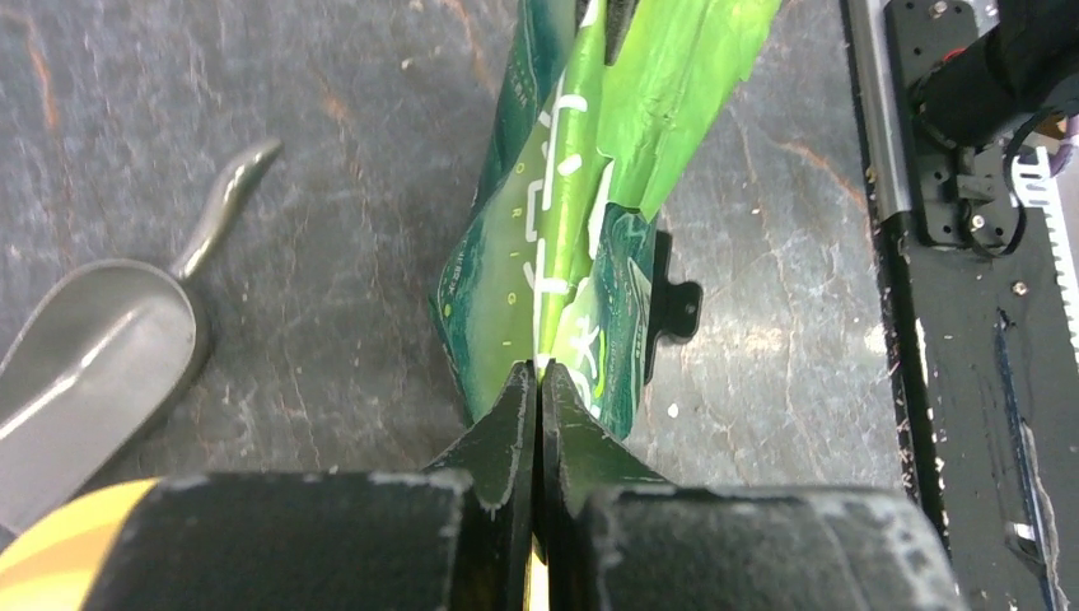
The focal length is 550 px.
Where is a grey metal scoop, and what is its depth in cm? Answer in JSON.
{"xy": [110, 350], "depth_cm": 30.7}
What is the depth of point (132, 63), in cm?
35.0
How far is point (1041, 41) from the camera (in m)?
0.298
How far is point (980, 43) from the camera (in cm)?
34.7
